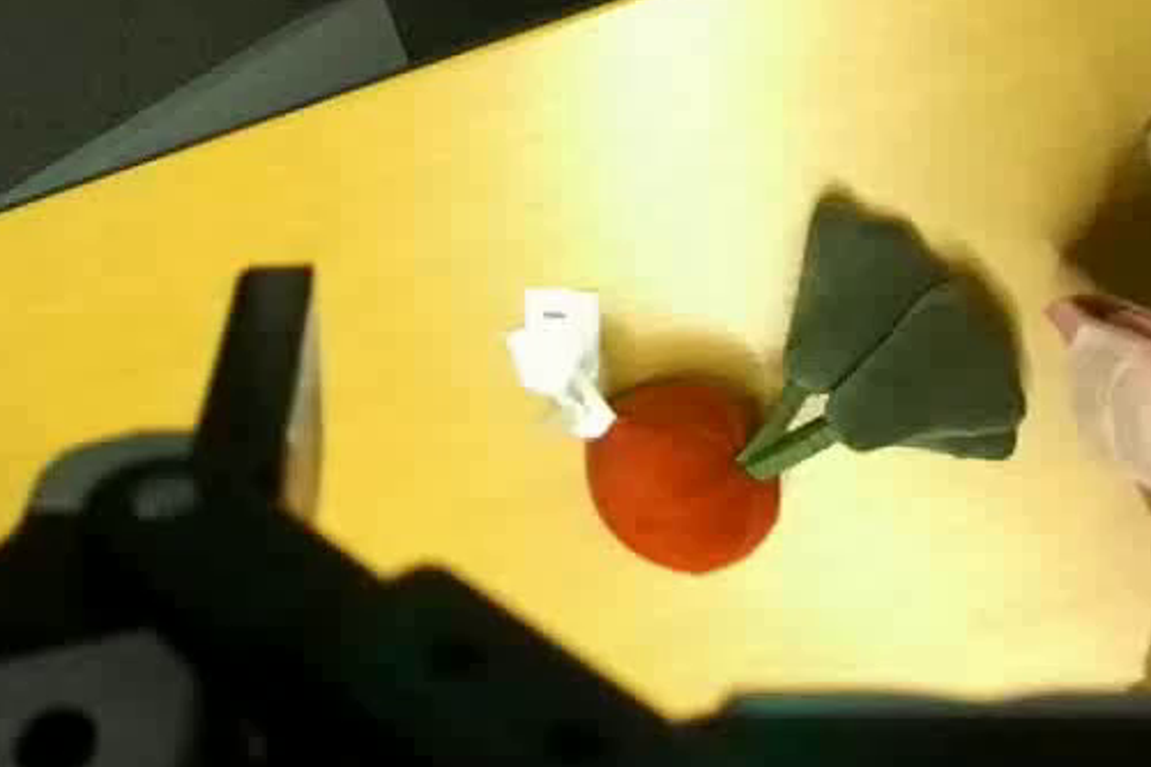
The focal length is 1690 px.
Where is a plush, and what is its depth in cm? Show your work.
Location: (684, 482)
Edge pixels: (663, 374), (701, 573)
Apparent size = sqrt((701 - 663)^2 + (573 - 374)^2) = 203 px
Actual size ≈ 8.6 cm
Distance = focal length * actual size / apparent size = 1690 * 8.6 / 203 = 71.6 cm
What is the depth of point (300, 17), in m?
1.56
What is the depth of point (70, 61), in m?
1.63
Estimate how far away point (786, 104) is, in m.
0.71
